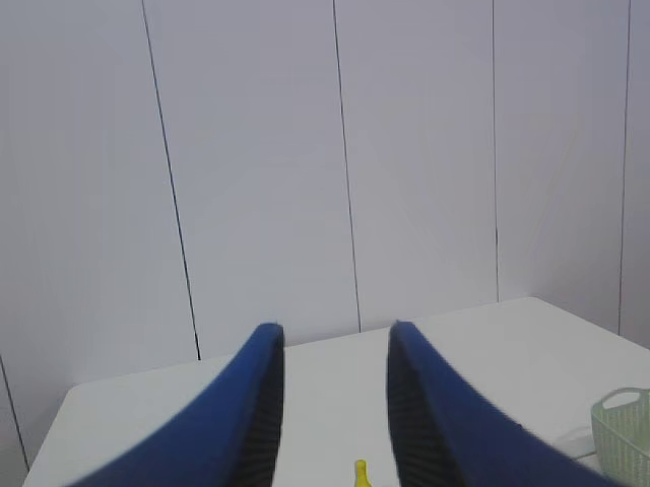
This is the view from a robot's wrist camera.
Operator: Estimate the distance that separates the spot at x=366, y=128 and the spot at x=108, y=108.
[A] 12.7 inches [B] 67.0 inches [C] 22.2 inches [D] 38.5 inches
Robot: C
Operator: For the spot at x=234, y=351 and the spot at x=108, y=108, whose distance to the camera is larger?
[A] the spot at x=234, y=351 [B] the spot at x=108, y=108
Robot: A
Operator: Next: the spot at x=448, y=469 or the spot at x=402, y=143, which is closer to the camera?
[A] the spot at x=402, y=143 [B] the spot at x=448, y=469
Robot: B
